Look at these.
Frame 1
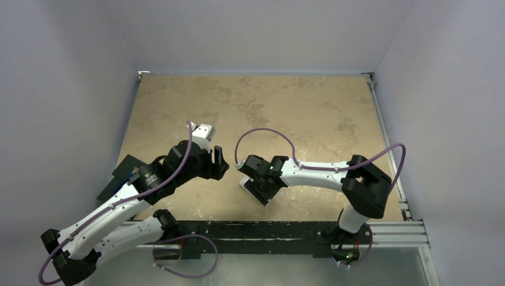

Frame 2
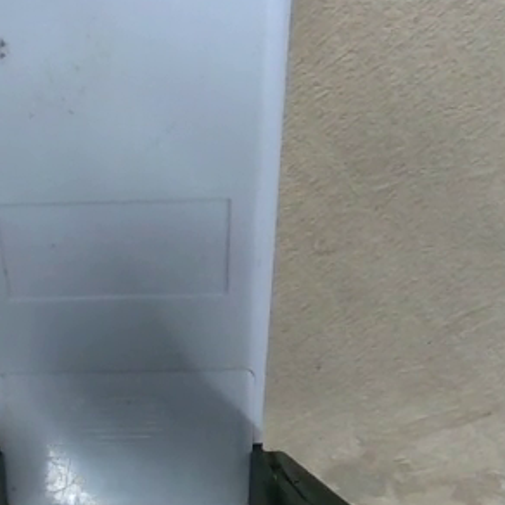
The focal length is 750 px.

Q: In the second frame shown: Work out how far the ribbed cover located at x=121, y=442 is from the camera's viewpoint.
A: 141 mm
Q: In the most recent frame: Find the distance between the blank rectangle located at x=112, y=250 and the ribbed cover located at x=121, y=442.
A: 39 mm
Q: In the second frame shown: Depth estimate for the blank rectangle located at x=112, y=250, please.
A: 122 mm
